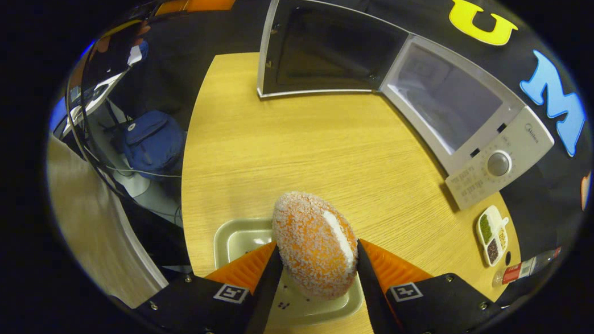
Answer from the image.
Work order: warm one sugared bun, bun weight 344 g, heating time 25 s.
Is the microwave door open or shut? wide open
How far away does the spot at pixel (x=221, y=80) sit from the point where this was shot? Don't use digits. fourteen inches
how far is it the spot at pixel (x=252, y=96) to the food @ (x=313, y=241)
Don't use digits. thirteen inches
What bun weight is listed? The listed bun weight is 344 g.
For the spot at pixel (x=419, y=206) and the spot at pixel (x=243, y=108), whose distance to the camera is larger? the spot at pixel (x=243, y=108)
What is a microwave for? It is normally used for heating or cooking food.
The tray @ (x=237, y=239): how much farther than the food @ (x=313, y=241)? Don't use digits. three inches
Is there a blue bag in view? Yes, a blue bag is on the left.
